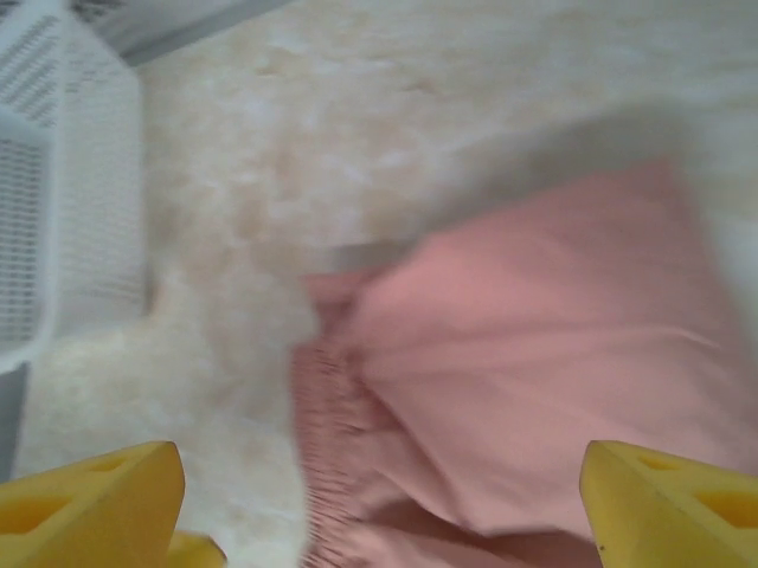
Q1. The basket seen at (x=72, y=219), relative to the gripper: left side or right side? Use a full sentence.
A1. Aligning the TCP with the basket seen at (x=72, y=219) requires a shift to the left.

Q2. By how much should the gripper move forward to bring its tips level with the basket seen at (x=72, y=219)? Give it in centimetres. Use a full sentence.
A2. To be level with the basket seen at (x=72, y=219), the gripper must still advance 29.4 cm.

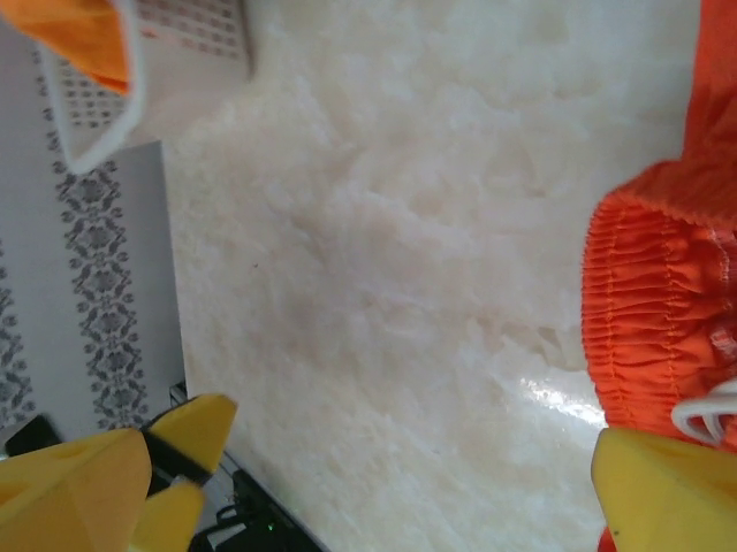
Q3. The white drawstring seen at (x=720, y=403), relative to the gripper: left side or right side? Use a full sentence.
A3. Aligning the TCP with the white drawstring seen at (x=720, y=403) requires a shift to the right.

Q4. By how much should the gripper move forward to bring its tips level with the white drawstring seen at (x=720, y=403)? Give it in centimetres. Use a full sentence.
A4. To be level with the white drawstring seen at (x=720, y=403), the gripper must still advance 3.7 cm.

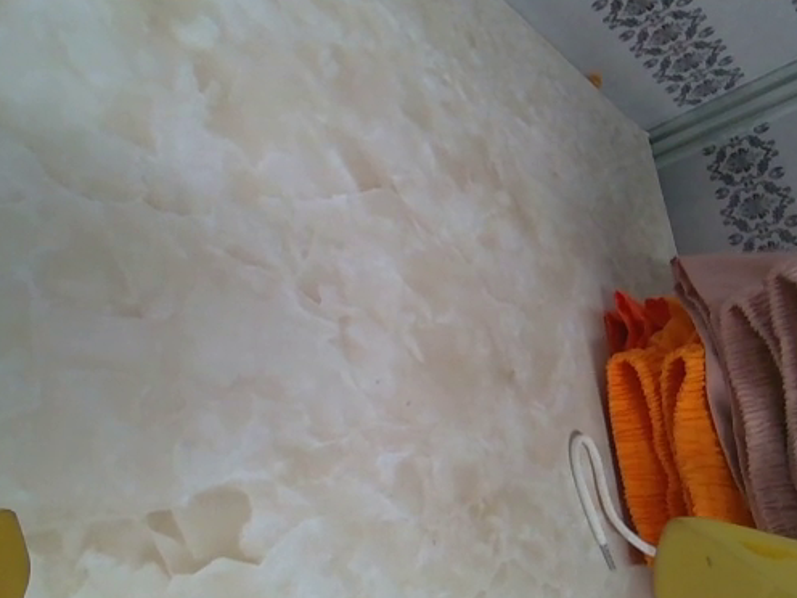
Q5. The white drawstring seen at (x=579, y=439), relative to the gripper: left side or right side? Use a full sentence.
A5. Aligning the TCP with the white drawstring seen at (x=579, y=439) requires a shift to the right.

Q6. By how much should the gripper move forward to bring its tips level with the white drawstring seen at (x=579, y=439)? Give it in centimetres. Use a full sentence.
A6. To be level with the white drawstring seen at (x=579, y=439), the gripper must still advance 26.2 cm.

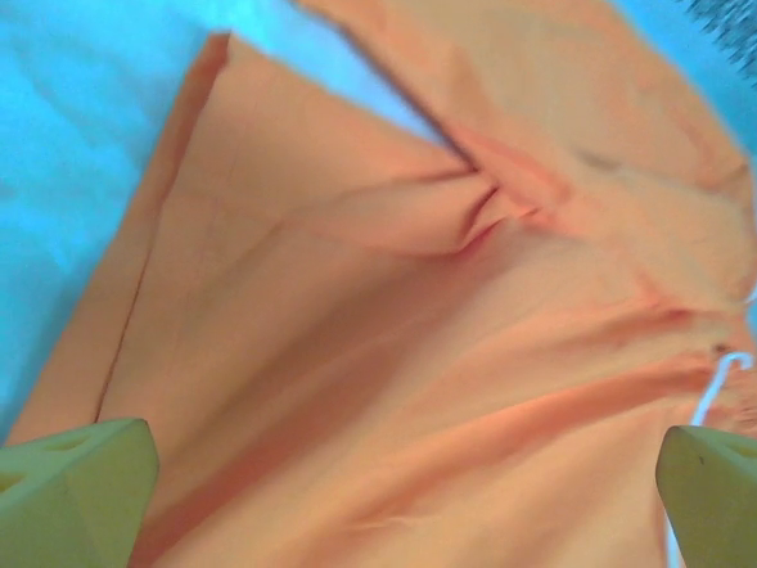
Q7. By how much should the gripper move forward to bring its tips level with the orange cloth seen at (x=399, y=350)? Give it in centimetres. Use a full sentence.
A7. To be level with the orange cloth seen at (x=399, y=350), the gripper must still advance 12.6 cm.

